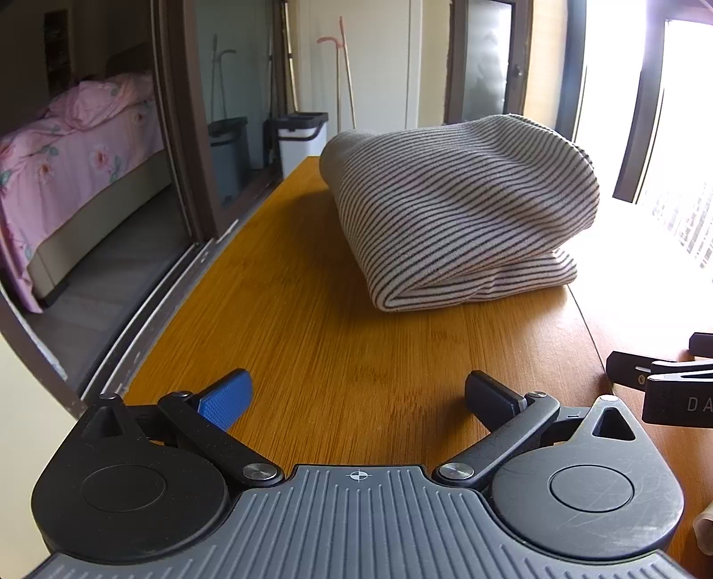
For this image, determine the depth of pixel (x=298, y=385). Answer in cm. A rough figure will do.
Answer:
Roughly 17 cm.
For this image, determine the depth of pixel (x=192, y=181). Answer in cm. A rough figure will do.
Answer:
Roughly 101 cm.
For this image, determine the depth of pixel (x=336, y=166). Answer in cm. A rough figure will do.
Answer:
Roughly 24 cm.
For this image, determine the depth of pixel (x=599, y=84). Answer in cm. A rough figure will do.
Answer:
Roughly 111 cm.
